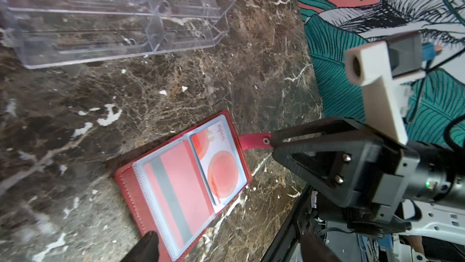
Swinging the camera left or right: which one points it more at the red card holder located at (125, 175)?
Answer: Left.
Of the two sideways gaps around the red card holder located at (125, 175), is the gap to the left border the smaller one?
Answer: Yes.
